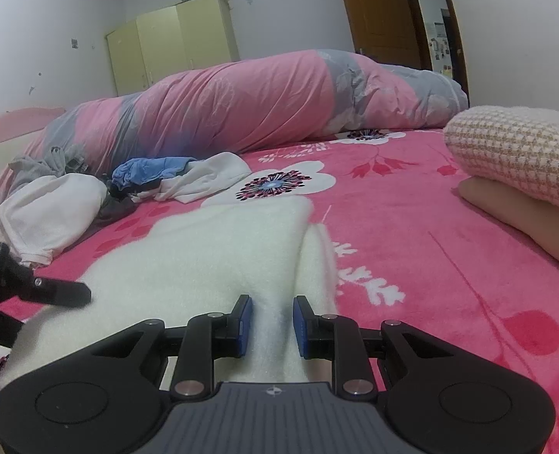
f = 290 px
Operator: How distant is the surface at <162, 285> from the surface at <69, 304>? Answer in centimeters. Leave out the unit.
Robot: 6.3
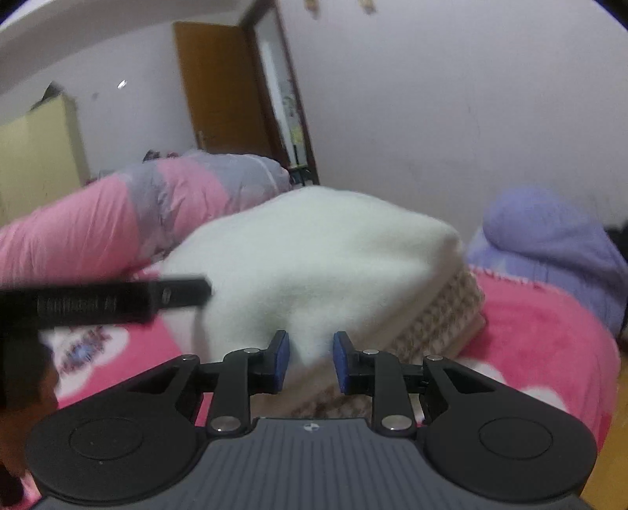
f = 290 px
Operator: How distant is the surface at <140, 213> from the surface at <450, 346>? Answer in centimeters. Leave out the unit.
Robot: 76.7
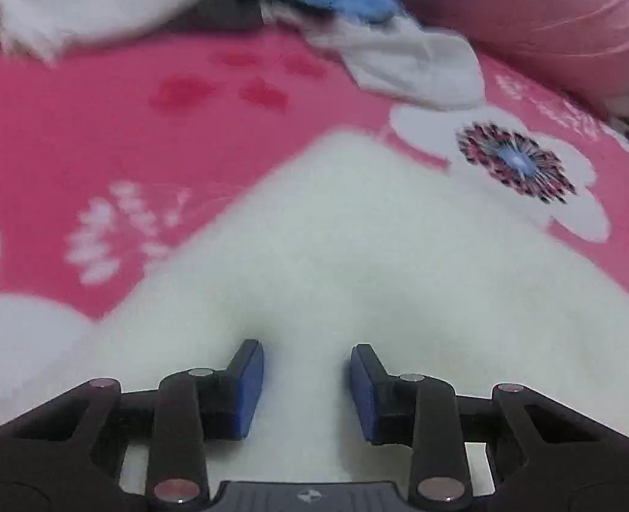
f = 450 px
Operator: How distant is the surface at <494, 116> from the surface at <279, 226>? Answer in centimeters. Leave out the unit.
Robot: 39.6
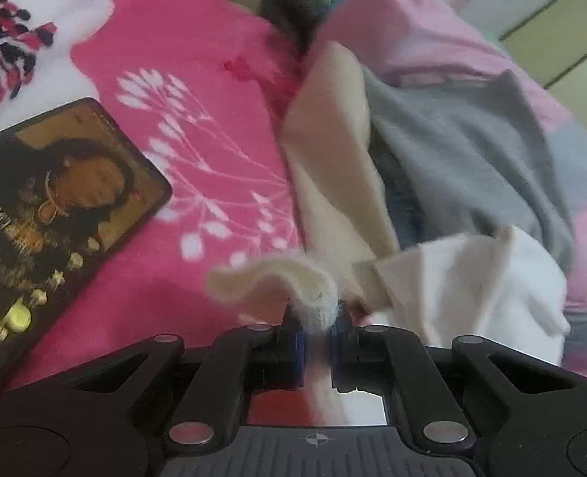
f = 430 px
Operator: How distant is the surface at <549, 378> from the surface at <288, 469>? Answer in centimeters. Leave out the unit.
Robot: 5.6
